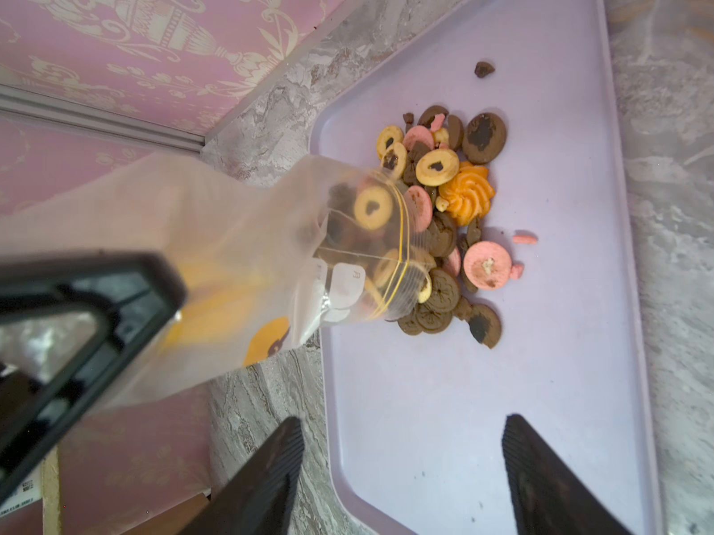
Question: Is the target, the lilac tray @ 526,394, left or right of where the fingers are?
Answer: right

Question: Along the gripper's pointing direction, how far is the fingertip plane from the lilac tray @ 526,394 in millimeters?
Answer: approx. 74 mm

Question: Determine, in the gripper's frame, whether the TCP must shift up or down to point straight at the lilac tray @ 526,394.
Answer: down

